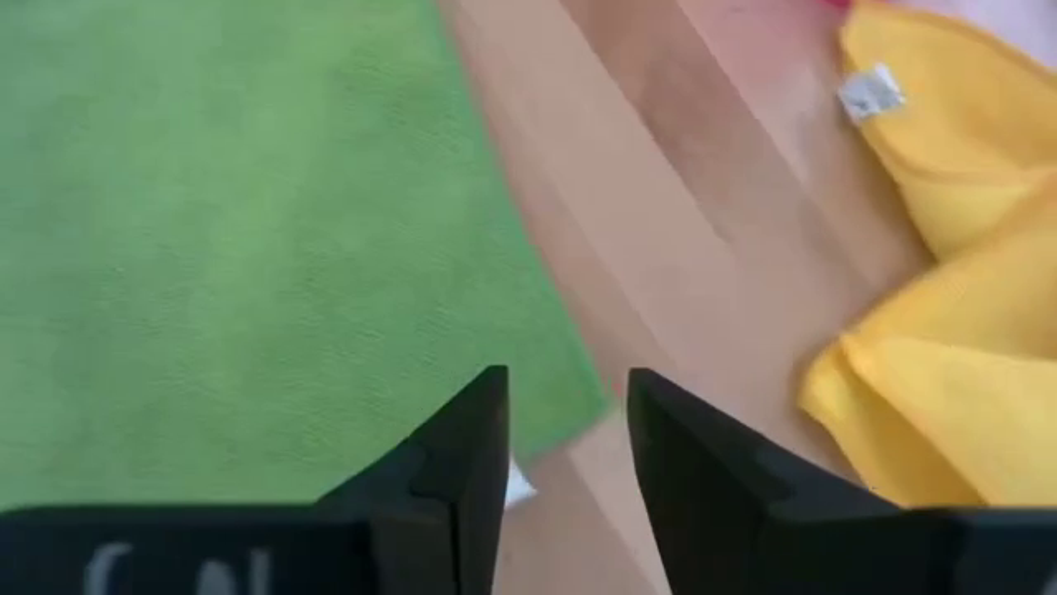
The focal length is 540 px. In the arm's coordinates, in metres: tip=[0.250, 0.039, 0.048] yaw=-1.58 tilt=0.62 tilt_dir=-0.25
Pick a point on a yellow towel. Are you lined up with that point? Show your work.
Yellow towel: pixel (930, 394)
Where the gripper would land, going straight down: (526, 405)
Offset right in the picture ≈ 0.134 m
Offset up in the picture ≈ 0.003 m
Picture right, in the arm's axes = (cos(yaw), sin(yaw)) = (cos(-1.58), sin(-1.58)) = (-0.009, -1.000)
Picture up, in the arm's axes = (-sin(yaw), cos(yaw)) = (1.000, -0.009)
Move = offset right × picture right + offset up × picture up = 0.134 × (-0.009, -1.000) + 0.003 × (1.000, -0.009) = (0.002, -0.134) m
New position = tip + move = (0.250, 0.039) + (0.002, -0.134) = (0.252, -0.095) m
Distance to move = √(0.002² + (-0.134)²) = 0.134 m
Lined up (within 0.02 m)? 0.134 ≥ 0.02, so no
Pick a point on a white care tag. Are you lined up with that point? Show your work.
White care tag: pixel (871, 93)
Where the gripper would land, going straight down: (526, 405)
Offset right in the picture ≈ 0.144 m
Offset up in the picture ≈ 0.128 m
Picture right, in the arm's axes = (cos(yaw), sin(yaw)) = (cos(-1.58), sin(-1.58)) = (-0.009, -1.000)
Picture up, in the arm's axes = (-sin(yaw), cos(yaw)) = (1.000, -0.009)
Move = offset right × picture right + offset up × picture up = 0.144 × (-0.009, -1.000) + 0.128 × (1.000, -0.009) = (0.127, -0.145) m
New position = tip + move = (0.250, 0.039) + (0.127, -0.145) = (0.377, -0.106) m
Distance to move = √(0.127² + (-0.145)²) = 0.193 m
Lined up (within 0.02 m)? 0.193 ≥ 0.02, so no
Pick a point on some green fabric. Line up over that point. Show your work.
Green fabric: pixel (273, 275)
Where the gripper would land, going straight down: (526, 405)
Offset right in the picture ≈ -0.080 m
Offset up in the picture ≈ 0.037 m
Picture right, in the arm's axes = (cos(yaw), sin(yaw)) = (cos(-1.58), sin(-1.58)) = (-0.009, -1.000)
Picture up, in the arm's axes = (-sin(yaw), cos(yaw)) = (1.000, -0.009)
Move = offset right × picture right + offset up × picture up = -0.080 × (-0.009, -1.000) + 0.037 × (1.000, -0.009) = (0.038, 0.080) m
New position = tip + move = (0.250, 0.039) + (0.038, 0.080) = (0.288, 0.119) m
Distance to move = √(0.038² + 0.080²) = 0.089 m
Lined up to begin with (within 0.02 m)? 0.089 ≥ 0.02, so no
